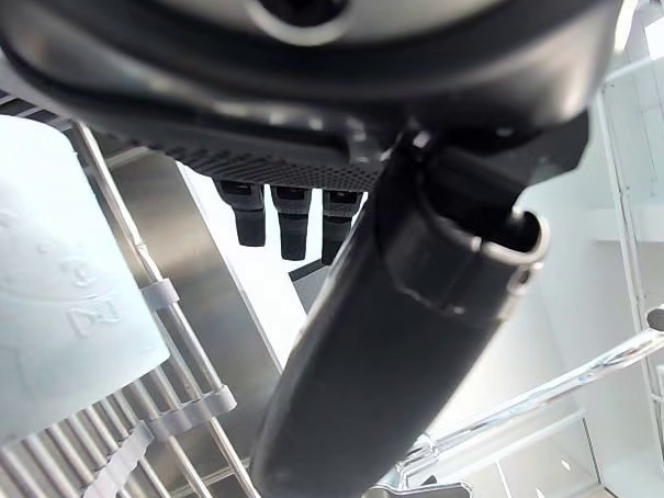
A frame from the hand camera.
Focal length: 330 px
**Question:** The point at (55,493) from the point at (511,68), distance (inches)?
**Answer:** ~10.0 inches

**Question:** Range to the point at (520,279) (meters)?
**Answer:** ~0.060 meters

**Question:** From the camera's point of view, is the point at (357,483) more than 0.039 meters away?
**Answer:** Yes

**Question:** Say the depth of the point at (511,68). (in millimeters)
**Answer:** ~49 millimeters

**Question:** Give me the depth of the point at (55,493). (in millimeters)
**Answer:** ~167 millimeters

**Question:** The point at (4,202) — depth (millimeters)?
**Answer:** ~148 millimeters

